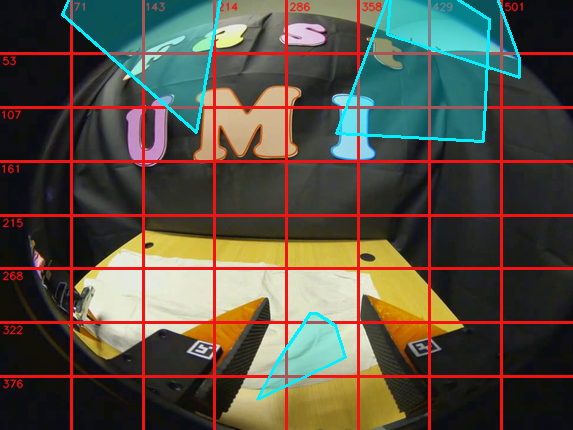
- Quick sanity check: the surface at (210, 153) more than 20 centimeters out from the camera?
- Yes
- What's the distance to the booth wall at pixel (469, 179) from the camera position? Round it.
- 44 centimeters
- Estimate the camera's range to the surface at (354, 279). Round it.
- 44 centimeters
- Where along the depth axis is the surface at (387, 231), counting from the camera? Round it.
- 66 centimeters
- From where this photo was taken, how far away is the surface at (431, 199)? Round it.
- 60 centimeters
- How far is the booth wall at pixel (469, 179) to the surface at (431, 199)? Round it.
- 20 centimeters
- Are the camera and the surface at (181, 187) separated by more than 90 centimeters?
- No
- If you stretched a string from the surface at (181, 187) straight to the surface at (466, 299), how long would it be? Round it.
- 116 centimeters
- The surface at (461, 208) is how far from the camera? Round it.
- 49 centimeters
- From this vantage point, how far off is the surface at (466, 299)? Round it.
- 42 centimeters
